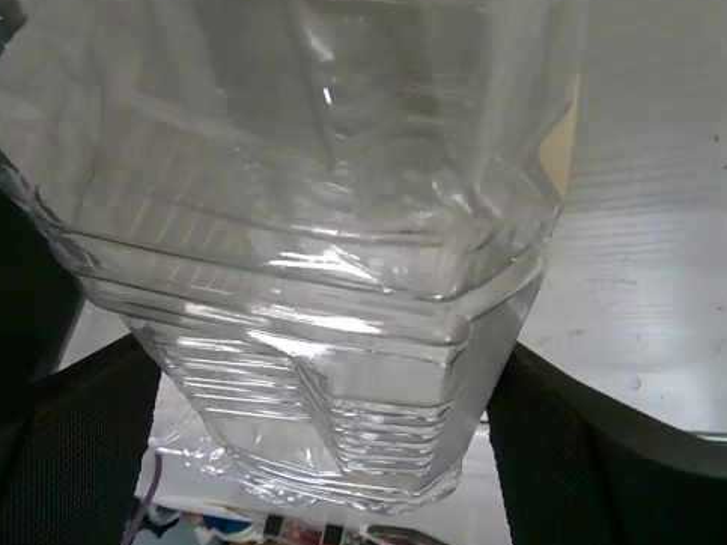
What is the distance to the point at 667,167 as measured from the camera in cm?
14.7

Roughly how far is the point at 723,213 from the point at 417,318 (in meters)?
0.10

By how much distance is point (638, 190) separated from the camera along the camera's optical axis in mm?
156

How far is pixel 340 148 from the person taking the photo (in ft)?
0.34

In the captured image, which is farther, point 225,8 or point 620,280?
point 620,280

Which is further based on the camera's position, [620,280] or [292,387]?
[620,280]

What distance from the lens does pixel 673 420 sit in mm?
284

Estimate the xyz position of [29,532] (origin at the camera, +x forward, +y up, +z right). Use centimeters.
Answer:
(8.6, -3.9, -5.0)

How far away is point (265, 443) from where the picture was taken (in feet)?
0.49

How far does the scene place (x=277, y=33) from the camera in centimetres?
10.5

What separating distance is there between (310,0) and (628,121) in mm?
79

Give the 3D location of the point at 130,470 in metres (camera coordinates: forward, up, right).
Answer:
(0.126, -0.043, -0.051)

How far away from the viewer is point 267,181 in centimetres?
10.4

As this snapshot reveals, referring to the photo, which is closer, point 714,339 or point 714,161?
point 714,161

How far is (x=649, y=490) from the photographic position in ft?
0.23

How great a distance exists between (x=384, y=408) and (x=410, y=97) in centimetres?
6.3

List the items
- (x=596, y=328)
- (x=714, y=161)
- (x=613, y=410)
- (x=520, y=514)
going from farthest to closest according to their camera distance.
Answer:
(x=596, y=328)
(x=714, y=161)
(x=520, y=514)
(x=613, y=410)

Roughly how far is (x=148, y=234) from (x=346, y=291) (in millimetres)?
37

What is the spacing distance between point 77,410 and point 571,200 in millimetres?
132

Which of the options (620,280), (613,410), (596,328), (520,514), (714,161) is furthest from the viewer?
(596,328)

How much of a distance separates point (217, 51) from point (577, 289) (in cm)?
14.7

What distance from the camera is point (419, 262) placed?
10.2 centimetres

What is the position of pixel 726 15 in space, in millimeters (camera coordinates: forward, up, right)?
(112, 48, 68)
